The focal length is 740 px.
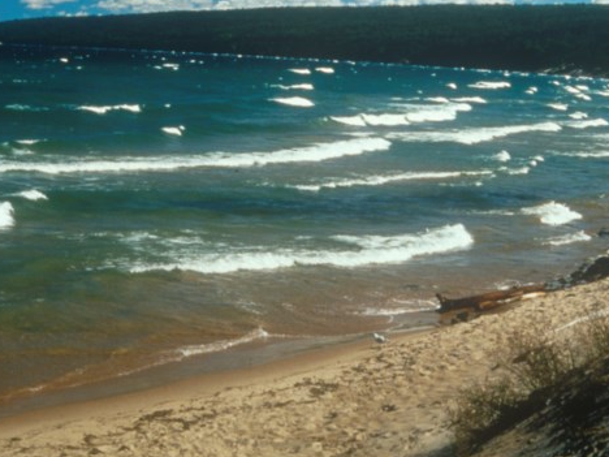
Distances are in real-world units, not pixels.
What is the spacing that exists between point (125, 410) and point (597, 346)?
5.38m

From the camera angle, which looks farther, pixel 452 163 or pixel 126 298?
pixel 452 163

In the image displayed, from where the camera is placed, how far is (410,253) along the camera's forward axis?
17243mm

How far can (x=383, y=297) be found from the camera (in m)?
14.3

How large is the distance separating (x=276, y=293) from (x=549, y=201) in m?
13.2

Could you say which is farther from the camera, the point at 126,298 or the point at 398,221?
the point at 398,221

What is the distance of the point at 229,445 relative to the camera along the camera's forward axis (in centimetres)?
787

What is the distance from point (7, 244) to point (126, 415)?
345 inches

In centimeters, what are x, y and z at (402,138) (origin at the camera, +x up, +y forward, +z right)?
(474, 3913, 510)

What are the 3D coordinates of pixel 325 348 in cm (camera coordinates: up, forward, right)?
(-183, 1174, 31)

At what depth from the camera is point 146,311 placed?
12.7m

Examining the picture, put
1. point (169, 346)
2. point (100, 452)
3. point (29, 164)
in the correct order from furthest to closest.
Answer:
1. point (29, 164)
2. point (169, 346)
3. point (100, 452)

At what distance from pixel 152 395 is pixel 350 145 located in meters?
26.9

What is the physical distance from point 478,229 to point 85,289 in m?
10.6

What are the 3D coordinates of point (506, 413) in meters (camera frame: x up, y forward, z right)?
(-1.64, 6.99, 1.80)

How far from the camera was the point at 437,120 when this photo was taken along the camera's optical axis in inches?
1914

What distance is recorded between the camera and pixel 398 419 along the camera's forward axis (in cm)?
819

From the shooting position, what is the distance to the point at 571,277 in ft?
48.6

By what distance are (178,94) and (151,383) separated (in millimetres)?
48350

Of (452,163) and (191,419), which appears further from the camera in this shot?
(452,163)

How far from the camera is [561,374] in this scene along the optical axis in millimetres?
7363

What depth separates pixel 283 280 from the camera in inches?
584

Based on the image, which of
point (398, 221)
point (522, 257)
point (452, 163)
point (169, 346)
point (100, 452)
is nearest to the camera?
point (100, 452)
